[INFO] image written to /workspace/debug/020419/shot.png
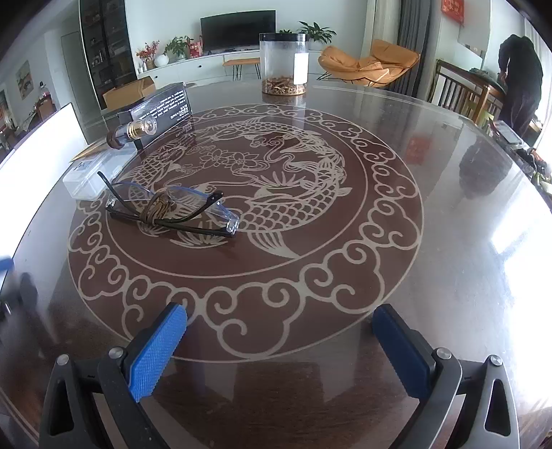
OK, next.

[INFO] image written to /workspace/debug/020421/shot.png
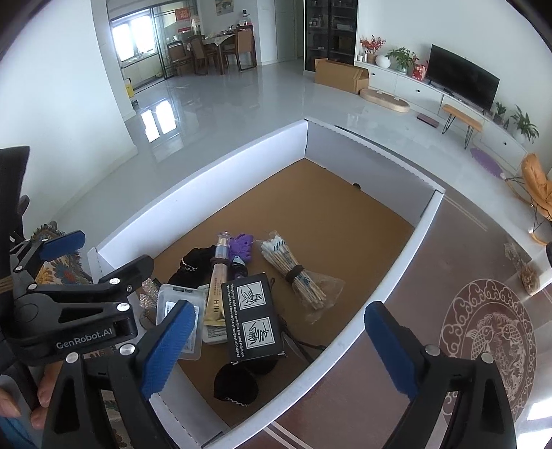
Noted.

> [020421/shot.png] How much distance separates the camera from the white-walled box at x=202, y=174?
341 millimetres from the camera.
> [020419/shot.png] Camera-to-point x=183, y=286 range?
I'd say 120 millimetres.
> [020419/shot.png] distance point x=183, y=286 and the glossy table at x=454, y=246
Looks like 201 millimetres.
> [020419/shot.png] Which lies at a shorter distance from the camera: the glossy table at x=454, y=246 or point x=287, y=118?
It's the glossy table at x=454, y=246.
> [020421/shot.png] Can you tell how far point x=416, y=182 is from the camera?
Approximately 324 millimetres.
